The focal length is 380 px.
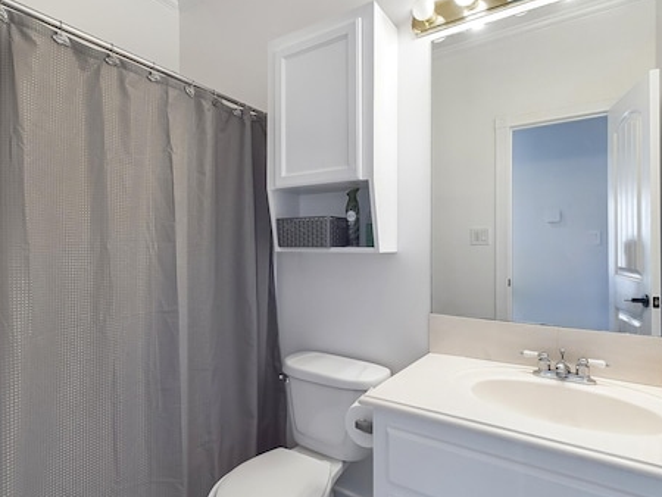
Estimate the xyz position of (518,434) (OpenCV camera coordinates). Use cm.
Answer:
(40, 40, 84)

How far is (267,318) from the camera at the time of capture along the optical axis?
179 cm

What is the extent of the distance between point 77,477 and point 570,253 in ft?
5.56

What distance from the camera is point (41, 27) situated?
106 cm

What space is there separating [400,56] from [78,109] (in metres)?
1.15

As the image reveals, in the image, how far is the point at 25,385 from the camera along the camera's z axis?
99 cm

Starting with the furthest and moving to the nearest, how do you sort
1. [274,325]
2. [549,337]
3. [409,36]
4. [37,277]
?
[274,325] → [409,36] → [549,337] → [37,277]

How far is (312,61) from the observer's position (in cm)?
148

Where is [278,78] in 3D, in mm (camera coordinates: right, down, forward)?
(-216, -682, 1546)

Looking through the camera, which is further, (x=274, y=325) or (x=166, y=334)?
(x=274, y=325)

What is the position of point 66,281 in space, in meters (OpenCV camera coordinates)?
(-0.79, 0.10, 1.10)

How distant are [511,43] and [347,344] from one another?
1286mm

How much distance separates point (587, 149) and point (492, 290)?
54 cm

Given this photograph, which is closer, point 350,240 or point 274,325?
point 350,240

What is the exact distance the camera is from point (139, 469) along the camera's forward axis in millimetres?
1251

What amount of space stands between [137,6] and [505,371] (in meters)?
2.48

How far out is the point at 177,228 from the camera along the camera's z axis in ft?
4.58

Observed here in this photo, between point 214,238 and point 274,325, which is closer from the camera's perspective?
point 214,238

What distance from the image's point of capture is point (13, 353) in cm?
97

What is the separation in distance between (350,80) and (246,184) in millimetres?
626

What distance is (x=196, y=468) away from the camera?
1.47 metres

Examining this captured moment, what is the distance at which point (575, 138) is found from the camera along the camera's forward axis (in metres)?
1.27

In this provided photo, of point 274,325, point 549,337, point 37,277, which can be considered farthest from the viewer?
point 274,325
